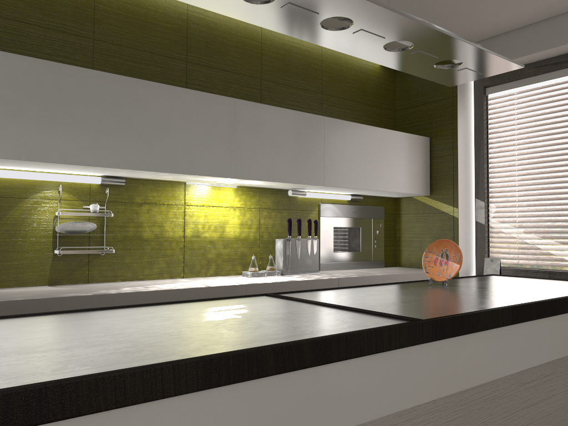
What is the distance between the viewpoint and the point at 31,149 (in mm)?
2018

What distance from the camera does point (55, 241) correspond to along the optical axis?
7.79 ft

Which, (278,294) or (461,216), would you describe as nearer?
(278,294)

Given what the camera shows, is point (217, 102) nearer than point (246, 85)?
Yes

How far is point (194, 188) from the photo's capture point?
2.84 m

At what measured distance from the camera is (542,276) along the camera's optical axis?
10.3 feet

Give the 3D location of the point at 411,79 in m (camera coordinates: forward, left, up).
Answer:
(3.83, -0.99, 1.04)

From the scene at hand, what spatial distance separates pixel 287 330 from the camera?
3.54 ft

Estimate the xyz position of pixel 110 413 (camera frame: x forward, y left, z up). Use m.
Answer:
(0.73, 0.26, -0.30)

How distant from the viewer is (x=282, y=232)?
127 inches

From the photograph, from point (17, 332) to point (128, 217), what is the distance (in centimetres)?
160

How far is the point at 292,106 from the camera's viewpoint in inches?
130

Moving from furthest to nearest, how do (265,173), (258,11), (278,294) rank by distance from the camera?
(265,173) > (278,294) > (258,11)

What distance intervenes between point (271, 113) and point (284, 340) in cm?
198

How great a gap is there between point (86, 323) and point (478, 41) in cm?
322

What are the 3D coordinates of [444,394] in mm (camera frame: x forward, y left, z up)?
(1225, -399, -451)

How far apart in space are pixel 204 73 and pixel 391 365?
225cm

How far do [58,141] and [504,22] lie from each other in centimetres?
268

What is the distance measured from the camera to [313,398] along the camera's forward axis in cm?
97

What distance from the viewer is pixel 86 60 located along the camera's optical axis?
8.16 ft

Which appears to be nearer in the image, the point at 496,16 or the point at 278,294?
the point at 278,294

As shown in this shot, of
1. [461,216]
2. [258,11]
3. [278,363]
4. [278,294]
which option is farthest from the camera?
[461,216]

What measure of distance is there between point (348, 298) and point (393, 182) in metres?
1.92
